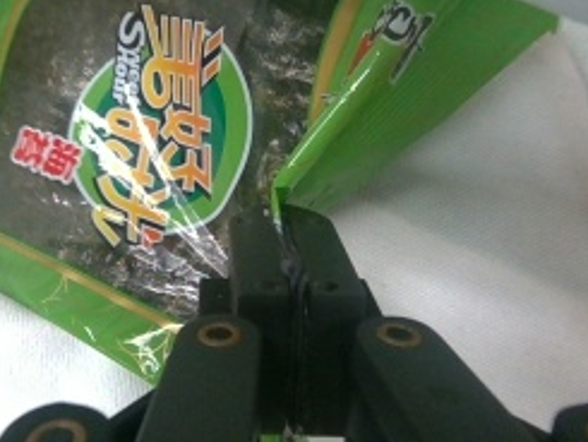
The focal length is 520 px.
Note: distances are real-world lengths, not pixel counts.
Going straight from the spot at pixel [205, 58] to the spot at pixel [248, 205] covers 4.3 cm.
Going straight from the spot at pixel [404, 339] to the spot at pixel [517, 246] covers 6.5 cm.
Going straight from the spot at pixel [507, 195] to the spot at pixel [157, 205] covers 8.1 cm.
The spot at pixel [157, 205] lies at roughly 11.8 cm from the camera.
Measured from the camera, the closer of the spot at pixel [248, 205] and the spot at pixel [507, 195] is the spot at pixel [248, 205].
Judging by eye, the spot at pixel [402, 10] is 8.7 cm from the camera.
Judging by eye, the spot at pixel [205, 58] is 11.9 cm from the camera.
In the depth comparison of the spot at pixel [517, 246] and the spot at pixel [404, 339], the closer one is the spot at pixel [404, 339].
